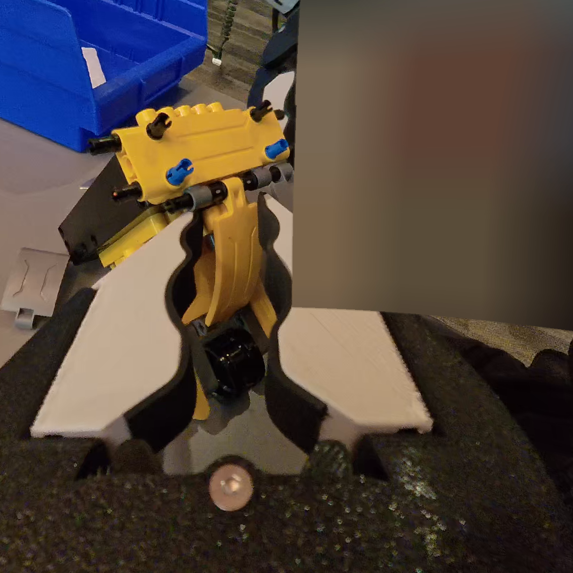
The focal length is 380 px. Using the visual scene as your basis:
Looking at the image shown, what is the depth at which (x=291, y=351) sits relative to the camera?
79 millimetres

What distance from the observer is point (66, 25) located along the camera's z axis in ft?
0.609

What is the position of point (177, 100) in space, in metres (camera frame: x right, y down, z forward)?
(-0.117, -0.197, 0.368)

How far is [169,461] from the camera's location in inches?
6.52

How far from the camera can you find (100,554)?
0.046 m

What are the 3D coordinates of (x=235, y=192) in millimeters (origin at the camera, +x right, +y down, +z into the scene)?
(-20, -35, 136)

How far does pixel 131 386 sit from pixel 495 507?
0.059 m

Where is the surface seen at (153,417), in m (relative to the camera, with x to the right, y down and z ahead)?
(-0.024, 0.023, 0.067)

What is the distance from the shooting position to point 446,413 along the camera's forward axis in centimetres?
7.3

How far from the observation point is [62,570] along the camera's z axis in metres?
0.045

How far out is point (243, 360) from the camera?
17.0cm

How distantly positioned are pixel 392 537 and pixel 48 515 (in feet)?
0.144

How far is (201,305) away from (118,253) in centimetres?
4.6

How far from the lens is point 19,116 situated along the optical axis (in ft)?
0.804

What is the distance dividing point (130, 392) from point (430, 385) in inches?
2.19

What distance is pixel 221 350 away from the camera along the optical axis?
6.57 inches
